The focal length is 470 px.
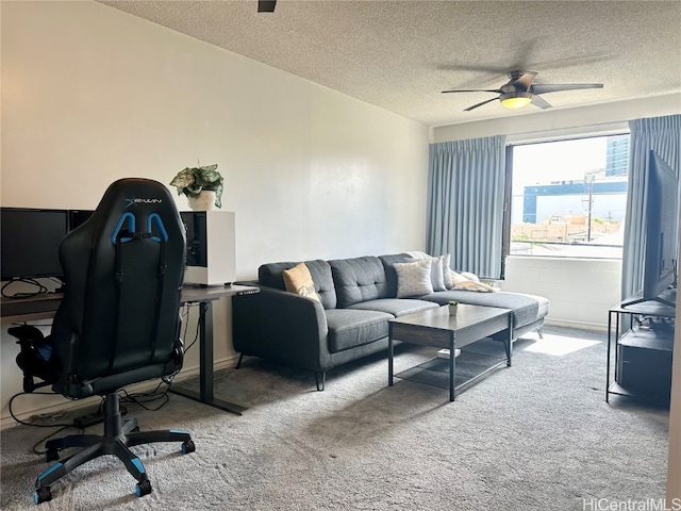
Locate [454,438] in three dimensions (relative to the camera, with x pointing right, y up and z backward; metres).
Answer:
(0.60, -0.96, -2.47)

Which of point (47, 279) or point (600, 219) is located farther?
point (600, 219)

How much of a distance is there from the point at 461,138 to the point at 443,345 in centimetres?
379

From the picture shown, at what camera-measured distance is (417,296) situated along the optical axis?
4719 mm

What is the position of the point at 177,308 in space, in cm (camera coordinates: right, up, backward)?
(-75, -24, -215)

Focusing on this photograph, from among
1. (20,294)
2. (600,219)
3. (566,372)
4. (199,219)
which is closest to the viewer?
(20,294)

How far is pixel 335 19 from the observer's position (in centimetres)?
312

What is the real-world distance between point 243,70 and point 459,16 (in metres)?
1.74

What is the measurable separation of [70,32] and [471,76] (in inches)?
123

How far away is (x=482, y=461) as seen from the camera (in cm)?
222

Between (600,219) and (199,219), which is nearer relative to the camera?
(199,219)

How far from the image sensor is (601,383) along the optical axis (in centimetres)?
334

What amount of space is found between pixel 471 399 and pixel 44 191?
289 cm

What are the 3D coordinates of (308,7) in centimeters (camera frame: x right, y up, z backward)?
(-20, 155, -294)

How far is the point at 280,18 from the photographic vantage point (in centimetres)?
310

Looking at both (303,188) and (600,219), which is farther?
(600,219)

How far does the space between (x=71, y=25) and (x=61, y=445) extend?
2.36m

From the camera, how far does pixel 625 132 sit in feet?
16.6

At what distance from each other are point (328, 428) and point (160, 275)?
1.25 metres

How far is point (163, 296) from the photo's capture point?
2061 millimetres

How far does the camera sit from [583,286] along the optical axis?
17.3ft

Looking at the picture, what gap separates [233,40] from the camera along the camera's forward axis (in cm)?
350

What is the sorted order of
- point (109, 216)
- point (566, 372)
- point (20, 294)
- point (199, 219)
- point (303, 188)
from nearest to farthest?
point (109, 216) < point (20, 294) < point (199, 219) < point (566, 372) < point (303, 188)
